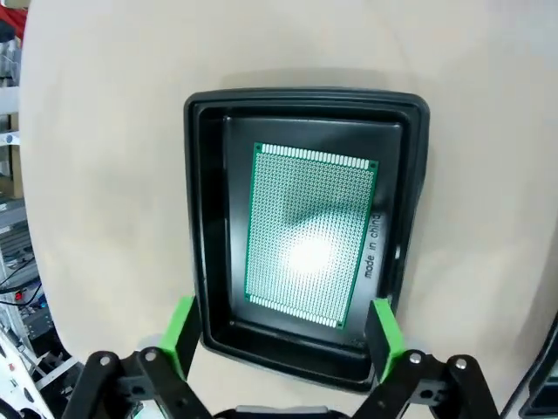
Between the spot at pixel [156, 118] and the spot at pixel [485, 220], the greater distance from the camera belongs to the spot at pixel [156, 118].
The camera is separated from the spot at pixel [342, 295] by twenty-one centimetres.
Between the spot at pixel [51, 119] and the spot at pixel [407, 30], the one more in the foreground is the spot at pixel [407, 30].
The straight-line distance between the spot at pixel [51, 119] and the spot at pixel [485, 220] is forty-two centimetres.
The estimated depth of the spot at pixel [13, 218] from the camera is one hundred three centimetres.
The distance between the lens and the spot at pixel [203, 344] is twenty-three centimetres.
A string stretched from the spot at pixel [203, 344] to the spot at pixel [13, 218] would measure one hundred thirty-nine centimetres.
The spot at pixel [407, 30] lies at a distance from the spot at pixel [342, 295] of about eighteen centimetres.
